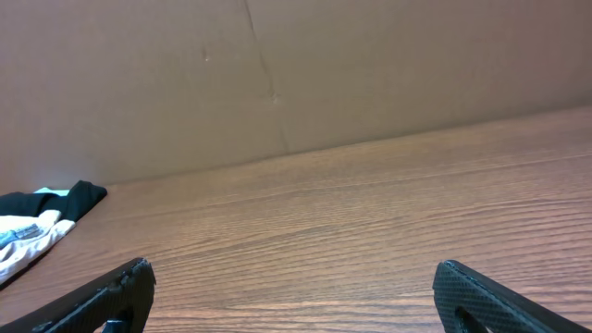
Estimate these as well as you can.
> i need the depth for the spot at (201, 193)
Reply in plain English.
The spot at (201, 193) sits about 582 mm away.
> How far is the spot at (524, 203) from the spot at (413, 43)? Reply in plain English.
Roughly 310 mm in a straight line.
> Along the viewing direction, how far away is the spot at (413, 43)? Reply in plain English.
It's about 518 mm away.
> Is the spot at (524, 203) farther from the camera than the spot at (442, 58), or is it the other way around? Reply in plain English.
I think the spot at (442, 58).
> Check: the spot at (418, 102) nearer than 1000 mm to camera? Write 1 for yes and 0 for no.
1
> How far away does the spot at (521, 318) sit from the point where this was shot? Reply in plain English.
Looks like 60 mm.
